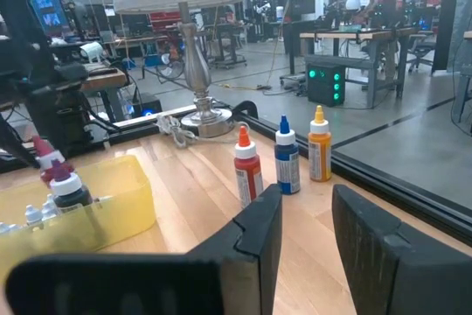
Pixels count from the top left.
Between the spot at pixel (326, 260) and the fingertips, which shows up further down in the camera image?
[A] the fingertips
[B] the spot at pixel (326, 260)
[B]
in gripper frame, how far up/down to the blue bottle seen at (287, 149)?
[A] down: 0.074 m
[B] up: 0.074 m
[A]
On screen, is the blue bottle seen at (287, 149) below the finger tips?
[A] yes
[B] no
[B]
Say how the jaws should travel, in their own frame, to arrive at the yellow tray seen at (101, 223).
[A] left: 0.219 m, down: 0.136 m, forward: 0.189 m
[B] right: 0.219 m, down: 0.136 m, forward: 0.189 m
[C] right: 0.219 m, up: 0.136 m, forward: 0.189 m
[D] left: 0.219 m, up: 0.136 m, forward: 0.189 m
[A]
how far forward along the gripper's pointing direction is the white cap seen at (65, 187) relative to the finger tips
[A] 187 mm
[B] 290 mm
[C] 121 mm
[A]
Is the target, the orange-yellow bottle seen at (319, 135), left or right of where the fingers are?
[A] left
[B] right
[B]
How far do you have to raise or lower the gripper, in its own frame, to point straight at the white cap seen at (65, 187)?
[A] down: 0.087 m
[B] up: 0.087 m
[A]
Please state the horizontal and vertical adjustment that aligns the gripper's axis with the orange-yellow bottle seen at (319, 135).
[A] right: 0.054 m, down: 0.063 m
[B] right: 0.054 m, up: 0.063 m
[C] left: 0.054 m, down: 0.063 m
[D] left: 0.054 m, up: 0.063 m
[A]
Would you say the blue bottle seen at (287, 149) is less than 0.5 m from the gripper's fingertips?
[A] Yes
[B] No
[A]
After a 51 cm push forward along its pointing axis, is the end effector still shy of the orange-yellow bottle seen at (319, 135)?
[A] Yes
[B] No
[B]
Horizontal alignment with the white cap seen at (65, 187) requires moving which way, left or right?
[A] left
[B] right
[A]
